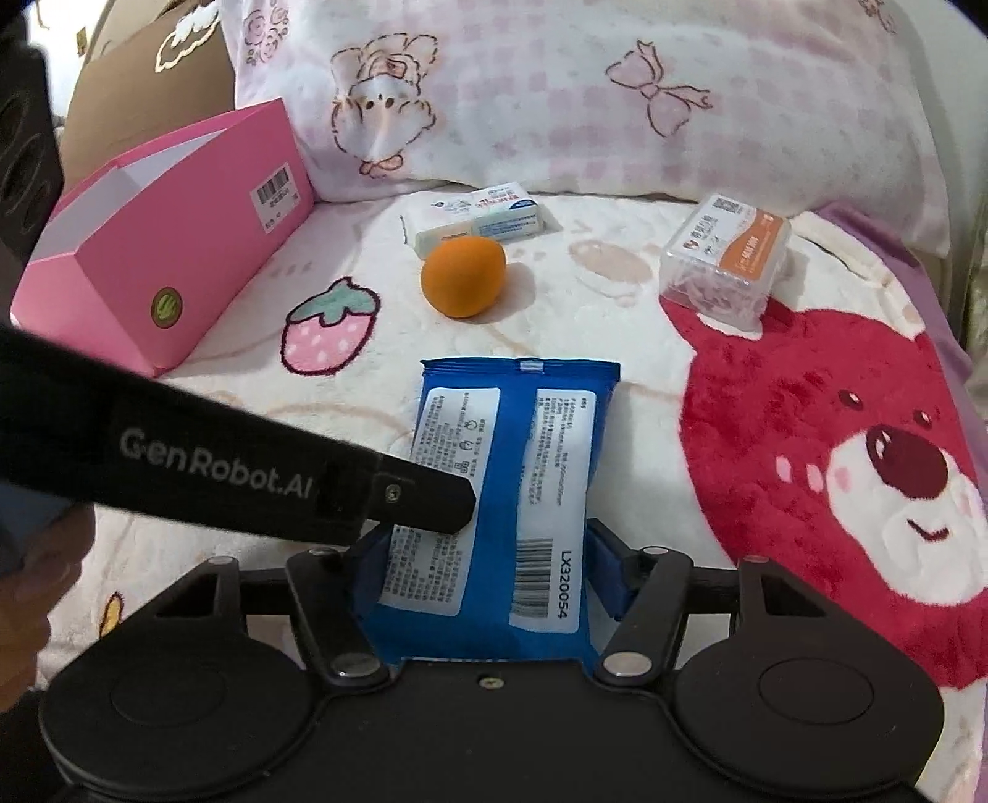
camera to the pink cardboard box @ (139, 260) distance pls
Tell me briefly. The depth is 19.6 centimeters.
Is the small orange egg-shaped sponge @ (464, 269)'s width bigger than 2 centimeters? yes
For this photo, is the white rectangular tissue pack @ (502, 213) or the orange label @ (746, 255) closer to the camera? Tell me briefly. The orange label is in front.
